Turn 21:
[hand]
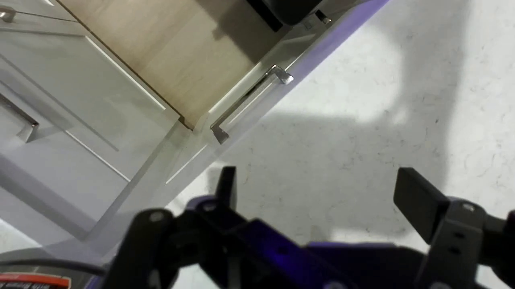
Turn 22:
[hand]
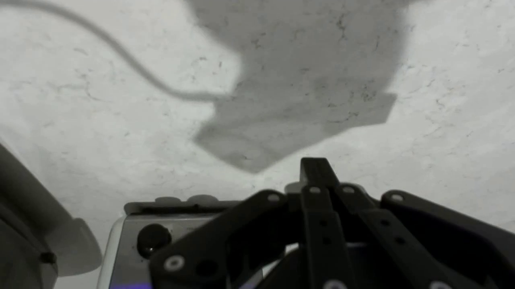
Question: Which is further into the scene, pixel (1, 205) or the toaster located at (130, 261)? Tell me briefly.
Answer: the toaster located at (130, 261)

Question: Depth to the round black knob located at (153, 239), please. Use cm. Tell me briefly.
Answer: It's 26.7 centimetres away.

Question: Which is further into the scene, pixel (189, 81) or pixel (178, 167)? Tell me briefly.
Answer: It would be pixel (178, 167).

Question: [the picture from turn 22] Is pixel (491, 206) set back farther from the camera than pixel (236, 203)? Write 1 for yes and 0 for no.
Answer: 1

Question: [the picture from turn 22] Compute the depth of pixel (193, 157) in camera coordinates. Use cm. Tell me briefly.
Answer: 25.6 centimetres.

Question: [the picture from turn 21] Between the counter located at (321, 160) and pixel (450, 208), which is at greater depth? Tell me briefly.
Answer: I'd go with the counter located at (321, 160).

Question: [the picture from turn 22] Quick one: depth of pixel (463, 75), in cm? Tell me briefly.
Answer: Roughly 21.2 centimetres from the viewpoint.

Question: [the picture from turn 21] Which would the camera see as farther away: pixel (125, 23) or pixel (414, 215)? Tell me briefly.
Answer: Pixel (125, 23) is the more distant one.

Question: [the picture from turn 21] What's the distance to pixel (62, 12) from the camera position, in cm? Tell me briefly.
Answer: Approximately 96.9 centimetres.

